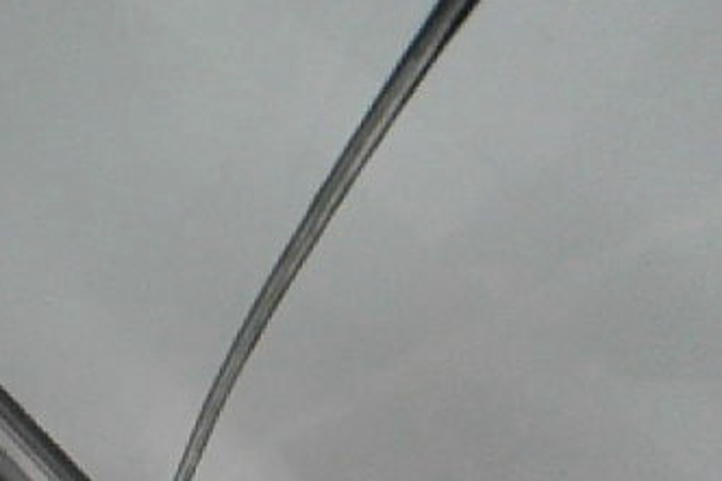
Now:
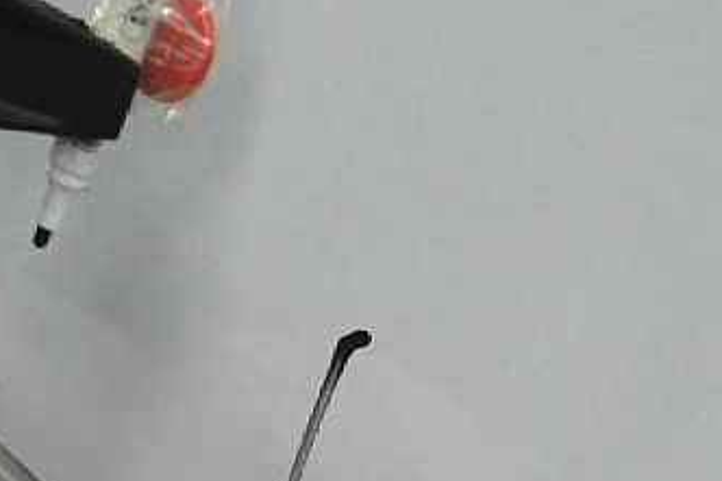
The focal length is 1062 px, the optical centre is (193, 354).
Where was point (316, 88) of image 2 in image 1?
out of view
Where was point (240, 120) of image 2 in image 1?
out of view
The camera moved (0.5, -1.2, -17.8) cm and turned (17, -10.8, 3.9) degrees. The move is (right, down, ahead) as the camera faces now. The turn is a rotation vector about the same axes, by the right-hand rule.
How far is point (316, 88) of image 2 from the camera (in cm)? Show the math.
In image 1: out of view, so can't triangulate
Estimated depth ≈ 30.2 cm
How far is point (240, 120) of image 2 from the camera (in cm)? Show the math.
In image 1: out of view, so can't triangulate
Estimated depth ≈ 32.5 cm
